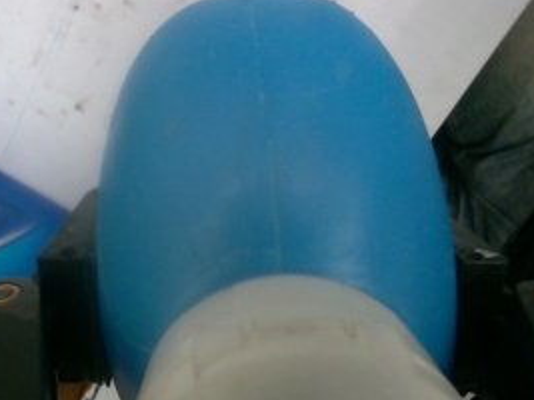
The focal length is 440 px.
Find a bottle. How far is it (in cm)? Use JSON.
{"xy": [277, 273], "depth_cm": 6.7}
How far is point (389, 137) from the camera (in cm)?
7.6
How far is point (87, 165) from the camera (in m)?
0.37
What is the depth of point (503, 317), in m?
0.08
